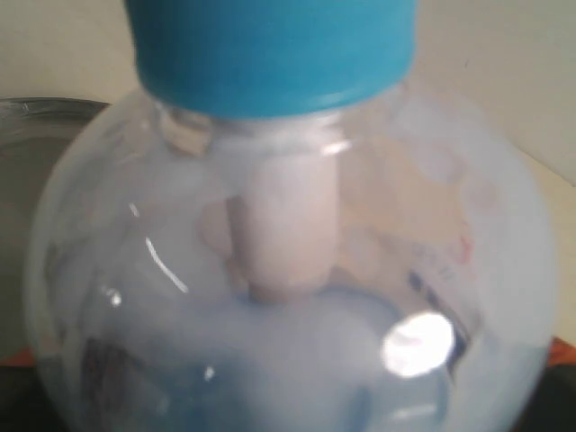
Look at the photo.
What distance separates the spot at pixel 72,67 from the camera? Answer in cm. Its depth is about 38.1 centimeters.
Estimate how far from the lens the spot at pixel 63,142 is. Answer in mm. 316 millimeters, roughly.
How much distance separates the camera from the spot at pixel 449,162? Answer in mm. About 414 millimeters.
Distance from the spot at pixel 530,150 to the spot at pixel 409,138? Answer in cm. Around 13.5 centimeters, point to point.
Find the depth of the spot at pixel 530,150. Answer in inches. Maybe 18.0 inches.
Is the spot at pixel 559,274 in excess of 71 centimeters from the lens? No.
